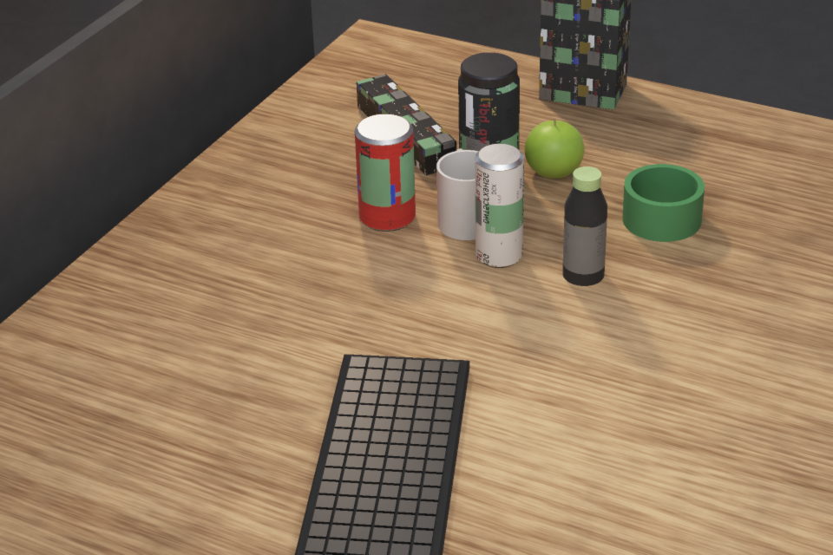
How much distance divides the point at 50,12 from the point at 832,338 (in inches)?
102.78

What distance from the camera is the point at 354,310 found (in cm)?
182.6

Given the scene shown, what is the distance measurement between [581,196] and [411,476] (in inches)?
15.41

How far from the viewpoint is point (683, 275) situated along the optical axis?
1864mm

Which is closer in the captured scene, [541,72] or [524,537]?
[524,537]

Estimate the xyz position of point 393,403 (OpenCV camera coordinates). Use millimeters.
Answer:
(-23, 125, 1668)

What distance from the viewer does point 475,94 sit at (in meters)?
1.94

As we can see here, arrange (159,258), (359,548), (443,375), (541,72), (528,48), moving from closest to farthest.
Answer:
(359,548), (443,375), (159,258), (541,72), (528,48)

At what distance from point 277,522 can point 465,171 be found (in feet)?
1.83

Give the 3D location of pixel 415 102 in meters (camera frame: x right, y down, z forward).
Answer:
(-0.002, -0.219, 2.119)

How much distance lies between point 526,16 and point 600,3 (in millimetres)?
1785

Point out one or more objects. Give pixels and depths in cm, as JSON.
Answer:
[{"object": "bottle", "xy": [585, 229], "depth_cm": 180.9}, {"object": "box", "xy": [403, 105], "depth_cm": 211.5}]

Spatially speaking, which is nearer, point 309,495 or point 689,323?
point 309,495

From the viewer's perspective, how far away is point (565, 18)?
2.12 meters

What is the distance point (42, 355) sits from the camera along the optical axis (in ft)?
5.82

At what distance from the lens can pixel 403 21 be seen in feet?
12.63

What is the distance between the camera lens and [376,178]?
1.91m

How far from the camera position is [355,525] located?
1.53 metres
